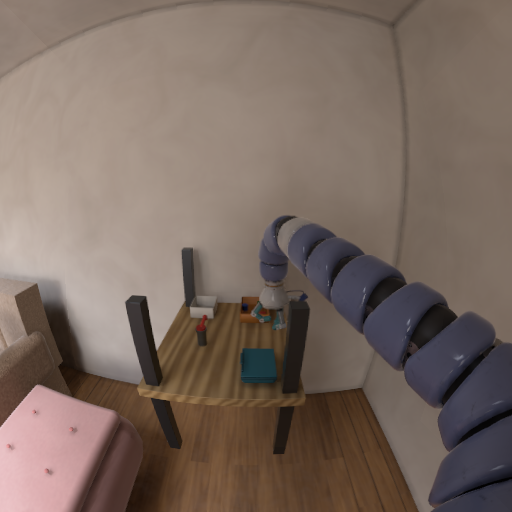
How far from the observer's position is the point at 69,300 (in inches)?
55.04

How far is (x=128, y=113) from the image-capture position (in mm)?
1092

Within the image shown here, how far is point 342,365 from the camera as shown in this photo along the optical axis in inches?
61.15

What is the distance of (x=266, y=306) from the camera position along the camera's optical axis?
706 millimetres

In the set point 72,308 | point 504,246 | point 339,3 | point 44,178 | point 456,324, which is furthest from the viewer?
point 72,308

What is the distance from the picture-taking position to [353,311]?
0.297 metres

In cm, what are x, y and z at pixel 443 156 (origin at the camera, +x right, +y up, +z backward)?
(89.5, 47.5, -85.1)

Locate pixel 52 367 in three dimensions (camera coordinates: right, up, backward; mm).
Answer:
(-1357, -743, -1099)

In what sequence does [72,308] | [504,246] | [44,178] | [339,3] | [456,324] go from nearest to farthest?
[456,324]
[504,246]
[339,3]
[44,178]
[72,308]

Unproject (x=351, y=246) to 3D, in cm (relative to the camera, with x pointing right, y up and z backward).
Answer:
(15.6, 1.6, -37.8)

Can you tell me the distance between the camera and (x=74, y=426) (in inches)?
26.44

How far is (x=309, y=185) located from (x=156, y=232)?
87.5 cm

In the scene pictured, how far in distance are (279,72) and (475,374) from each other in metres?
1.434

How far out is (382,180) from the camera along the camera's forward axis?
1.218 metres

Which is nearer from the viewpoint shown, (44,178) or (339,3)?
(339,3)

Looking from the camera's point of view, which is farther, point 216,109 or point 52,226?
point 52,226

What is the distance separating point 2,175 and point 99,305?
142.6 centimetres

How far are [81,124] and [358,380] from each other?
2646 millimetres

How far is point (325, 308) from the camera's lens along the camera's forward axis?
1422mm

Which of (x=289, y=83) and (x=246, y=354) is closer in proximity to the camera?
(x=246, y=354)

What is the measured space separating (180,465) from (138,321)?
3.563 feet

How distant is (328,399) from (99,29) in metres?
3.145

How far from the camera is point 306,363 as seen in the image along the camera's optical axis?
153.6 cm
